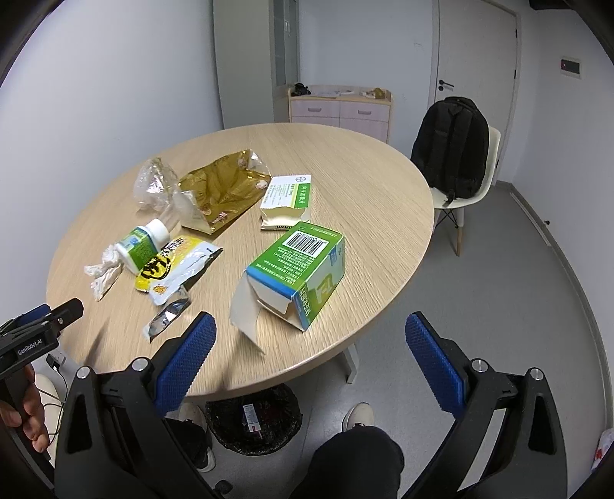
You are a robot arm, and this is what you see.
Measured from the camera, the small foil scrap near (167, 317) is 18 cm away.
Measured from the camera, the black bin near (253, 418) is 64 cm away.
Measured from the camera, the green carton near (303, 276) is 17 cm away.
Measured from the camera, the spot at (302, 443) is 62 cm away.
Measured from the camera, the spot at (211, 96) is 124 cm away.
Measured from the camera, the spot at (226, 383) is 15 cm away.
